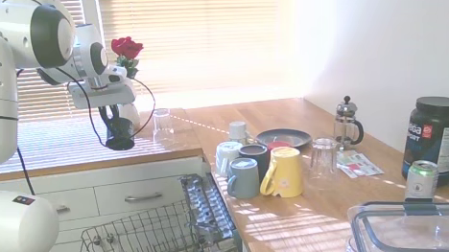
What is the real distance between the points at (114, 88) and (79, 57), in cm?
18.8
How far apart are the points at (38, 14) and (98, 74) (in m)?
0.432
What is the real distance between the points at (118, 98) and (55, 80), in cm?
20.9
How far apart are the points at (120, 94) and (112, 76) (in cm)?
6.9
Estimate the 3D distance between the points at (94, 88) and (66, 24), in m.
0.525
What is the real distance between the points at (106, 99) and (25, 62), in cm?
55.1
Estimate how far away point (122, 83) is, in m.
1.155
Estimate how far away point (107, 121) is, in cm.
124.7
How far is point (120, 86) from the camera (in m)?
1.169
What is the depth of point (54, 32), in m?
0.620
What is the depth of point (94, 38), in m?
1.062
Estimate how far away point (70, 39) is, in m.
0.657
